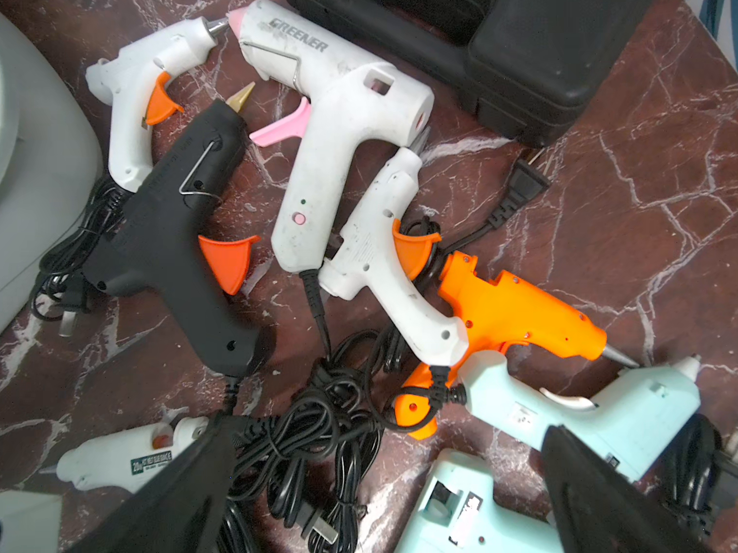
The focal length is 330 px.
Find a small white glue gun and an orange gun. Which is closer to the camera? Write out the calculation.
Small white glue gun: pixel (128, 81), depth ≈ 24.9 cm
Orange gun: pixel (511, 314), depth ≈ 20.1 cm
Compare the depths: 20.1 < 24.9
Answer: orange gun
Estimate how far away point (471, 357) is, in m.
0.19
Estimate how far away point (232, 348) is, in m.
0.21
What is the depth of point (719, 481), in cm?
17.6
